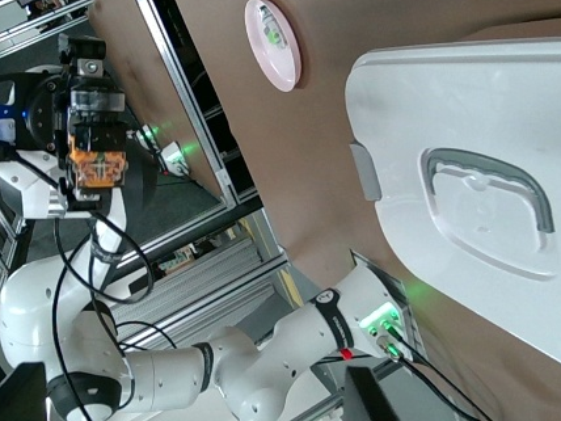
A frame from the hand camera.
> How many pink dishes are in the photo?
There is one pink dish.
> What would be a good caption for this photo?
A white robot arm reaches beside a brown tabletop holding a white lidded container and a small pink dish.
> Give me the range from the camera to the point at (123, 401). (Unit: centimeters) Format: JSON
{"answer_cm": 77.5}
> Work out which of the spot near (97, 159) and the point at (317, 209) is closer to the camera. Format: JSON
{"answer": "spot near (97, 159)"}
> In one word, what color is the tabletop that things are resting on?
Brown
